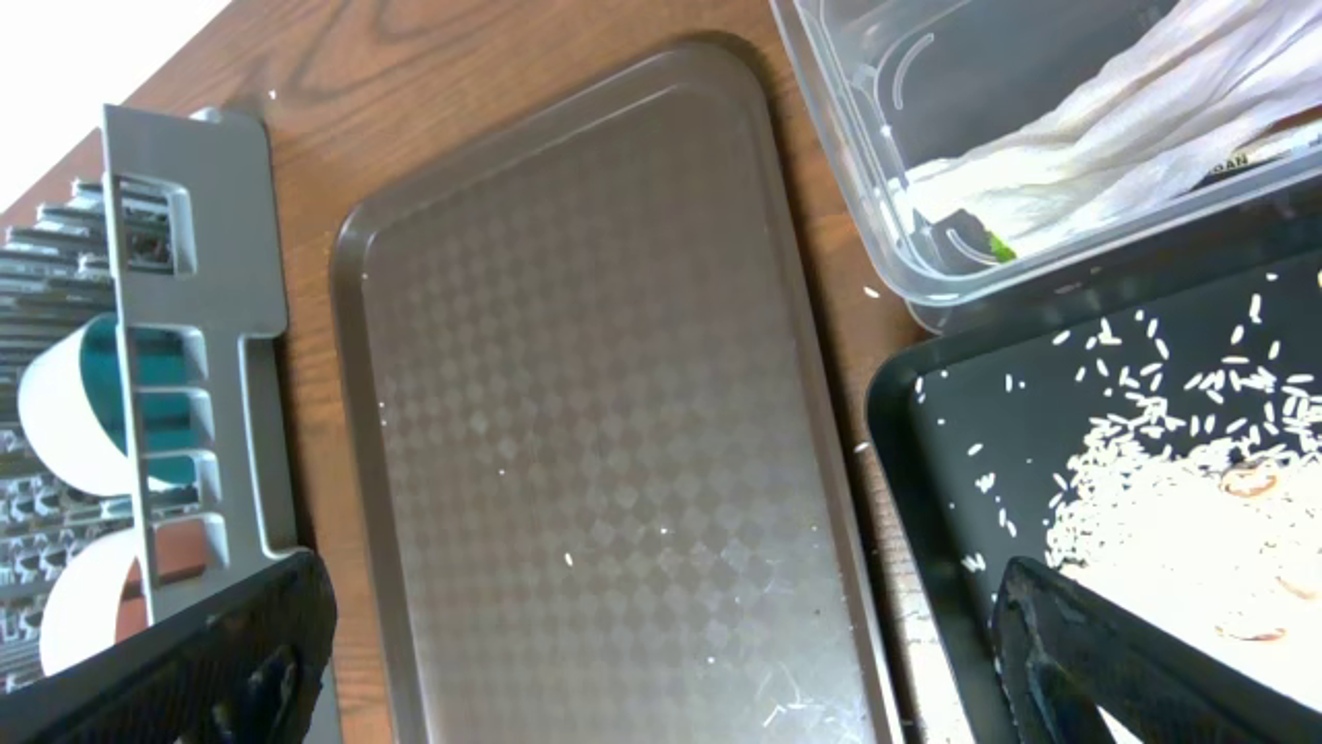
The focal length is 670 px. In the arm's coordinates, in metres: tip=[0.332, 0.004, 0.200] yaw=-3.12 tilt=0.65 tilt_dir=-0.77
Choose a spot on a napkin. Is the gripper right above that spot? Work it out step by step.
Napkin: at (1116, 133)
Where the gripper would land: (877, 473)
Gap right in the picture ≈ 0.073 m
Gap up in the picture ≈ 0.112 m
Picture right, in the arm's axes = (cos(yaw), sin(yaw)) = (cos(-3.12), sin(-3.12)) = (-1.000, -0.022)
Picture up, in the arm's axes = (-sin(yaw), cos(yaw)) = (0.022, -1.000)
Move = gap right · picture right + gap up · picture up = 0.073 · (-1.000, -0.022) + 0.112 · (0.022, -1.000) = (-0.071, -0.114) m
Target = tip + move = (0.332, 0.004) + (-0.071, -0.114) = (0.261, -0.110) m
Distance to move = √((-0.071)² + (-0.114)²) = 0.134 m
Lined up (within 0.02 m)? 0.134 ≥ 0.02, so no
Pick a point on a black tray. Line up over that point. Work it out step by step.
Black tray: at (940, 466)
Where the gripper would land: (877, 473)
Gap right in the picture ≈ 0.018 m
Gap up in the picture ≈ 0.001 m
Picture right, in the arm's axes = (cos(yaw), sin(yaw)) = (cos(-3.12), sin(-3.12)) = (-1.000, -0.022)
Picture up, in the arm's axes = (-sin(yaw), cos(yaw)) = (0.022, -1.000)
Move = gap right · picture right + gap up · picture up = 0.018 · (-1.000, -0.022) + 0.001 · (0.022, -1.000) = (-0.018, -0.001) m
Target = tip + move = (0.332, 0.004) + (-0.018, -0.001) = (0.314, 0.003) m
Distance to move = √((-0.018)² + (-0.001)²) = 0.018 m
Already lined up (within 0.02 m)? 0.018 < 0.02, so yes
